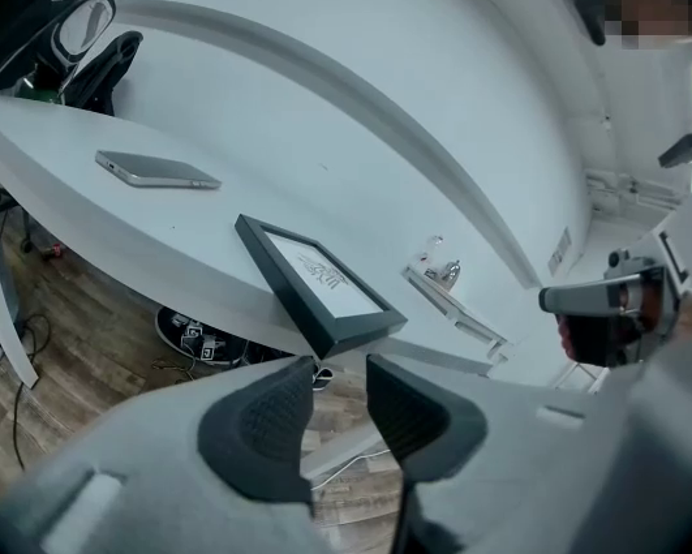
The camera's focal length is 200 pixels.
the spot at 475,207 z-depth (m) = 1.27
the spot at 508,240 z distance from camera (m) = 1.43
the spot at 498,288 depth (from camera) (m) = 1.72
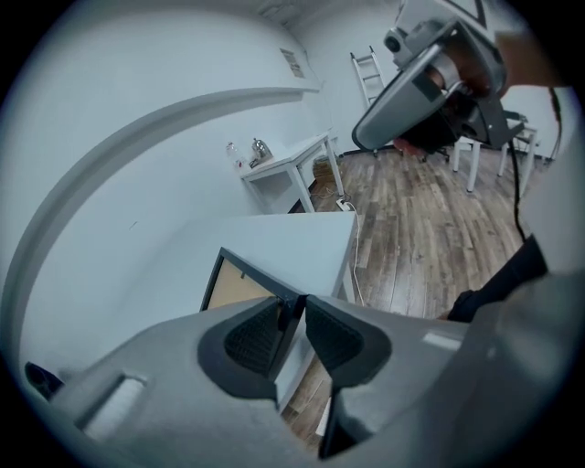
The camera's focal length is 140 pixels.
the spot at 249,267 z-depth (m) = 0.13
the spot at 189,247 z distance from camera (m) = 0.43
the spot at 380,154 depth (from camera) (m) = 2.18
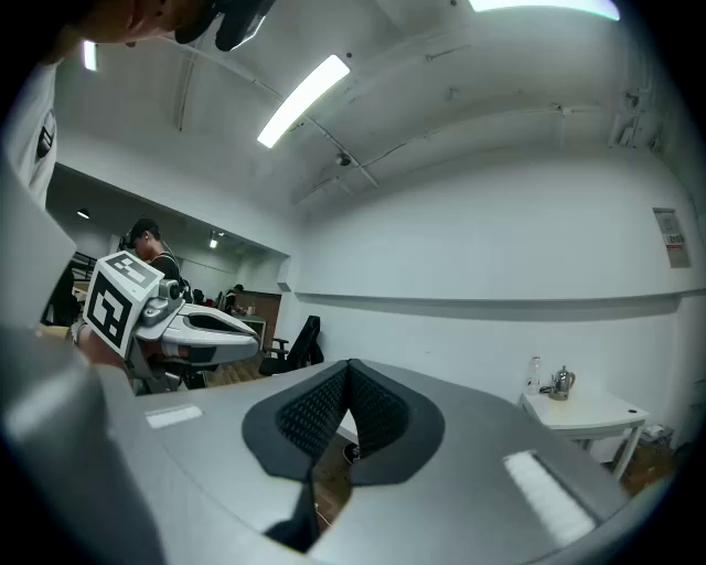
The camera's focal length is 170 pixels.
the spot at 247,232 z-depth (m) = 2.15
the spot at 387,301 z distance from camera (m) = 1.68
the spot at 499,203 depth (from camera) (m) = 1.06
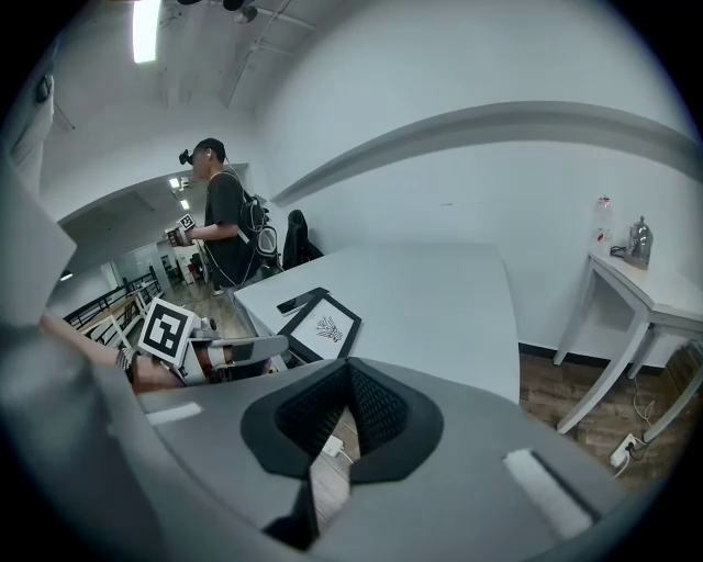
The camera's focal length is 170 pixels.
the spot at 343,227 z-depth (m) = 1.47
the spot at 404,262 z distance from camera (m) = 0.69
the spot at 449,362 depth (from camera) (m) = 0.22
